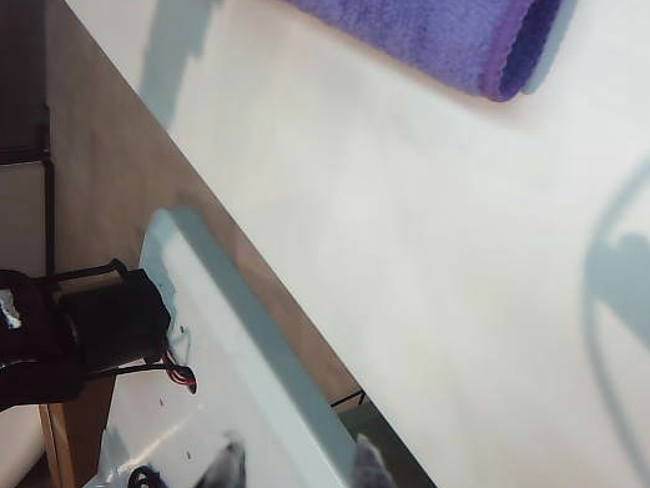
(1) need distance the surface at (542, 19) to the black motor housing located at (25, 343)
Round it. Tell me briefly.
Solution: Roughly 33 centimetres in a straight line.
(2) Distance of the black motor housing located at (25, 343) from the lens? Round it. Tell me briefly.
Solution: 35 centimetres or so.
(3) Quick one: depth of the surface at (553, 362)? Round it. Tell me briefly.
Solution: 18 centimetres from the camera.
